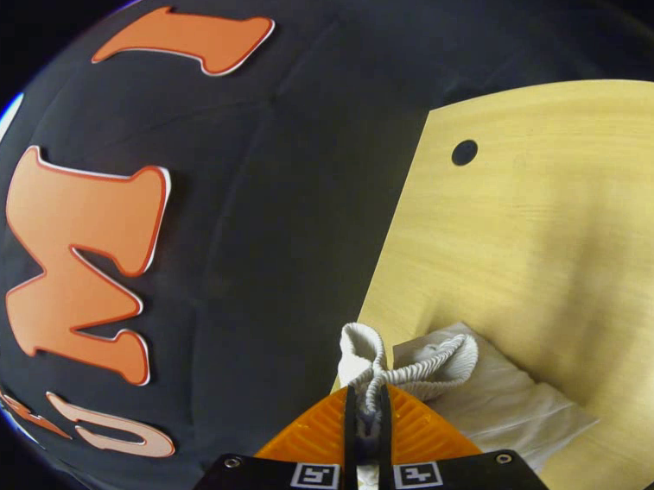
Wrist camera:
Point column 302, row 216 is at a depth of 38.5 centimetres.
Of point column 467, row 239 and point column 308, row 446, the more distant from the viewpoint is point column 467, row 239.
In this image, the depth of point column 263, row 262 is roughly 37.0 centimetres.
In camera coordinates, point column 327, row 263 has a depth of 42.2 centimetres.
Comparing point column 238, row 279 and point column 399, row 243, the smaller distance from the camera belongs to point column 238, row 279.
